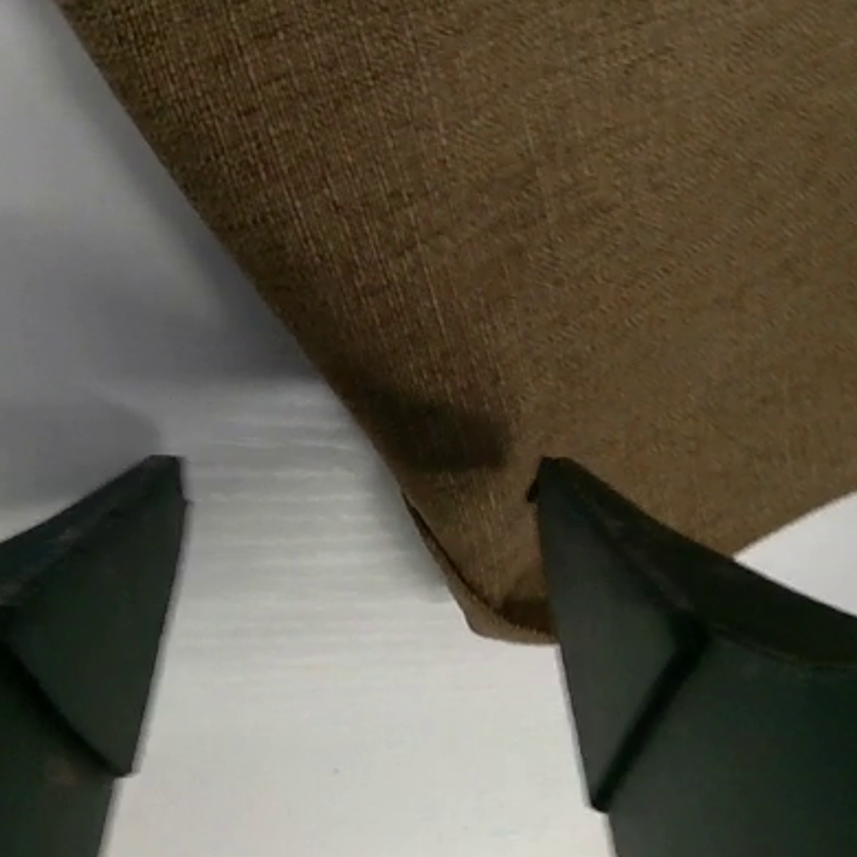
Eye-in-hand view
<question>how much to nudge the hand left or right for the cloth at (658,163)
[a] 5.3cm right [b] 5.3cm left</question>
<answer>[a] 5.3cm right</answer>
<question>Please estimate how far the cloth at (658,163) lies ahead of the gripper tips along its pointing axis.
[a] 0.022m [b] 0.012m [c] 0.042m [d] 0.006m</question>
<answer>[c] 0.042m</answer>
